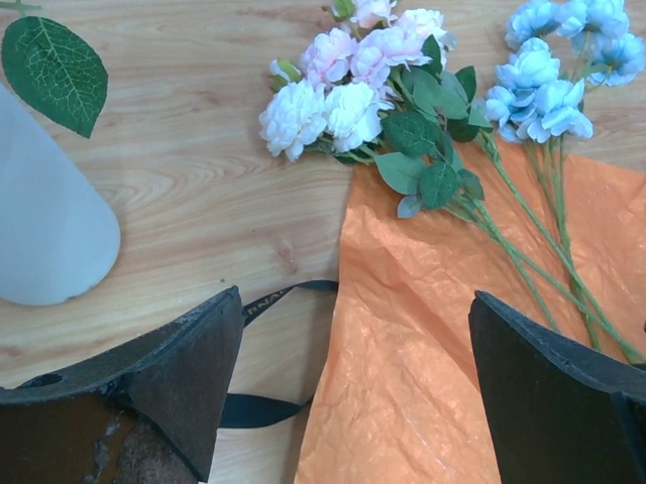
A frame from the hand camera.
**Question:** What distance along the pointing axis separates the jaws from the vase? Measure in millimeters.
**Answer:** Along the tool axis, the vase sits beyond the tool tip by 78 millimeters.

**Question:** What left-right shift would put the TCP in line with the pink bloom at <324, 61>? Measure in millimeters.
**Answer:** The arm's lateral step to align the jaws with the pink bloom at <324, 61> is 33 millimeters left.

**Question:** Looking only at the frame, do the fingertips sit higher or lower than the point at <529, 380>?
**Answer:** The fingertips are higher in the frame.

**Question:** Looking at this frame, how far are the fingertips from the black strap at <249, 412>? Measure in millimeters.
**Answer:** From the fingertips, the distance to the black strap at <249, 412> comes to 223 millimeters.

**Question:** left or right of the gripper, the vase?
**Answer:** The lateral correction needed for the vase is to the left.

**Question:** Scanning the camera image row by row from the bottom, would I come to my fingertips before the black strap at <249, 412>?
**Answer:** No.

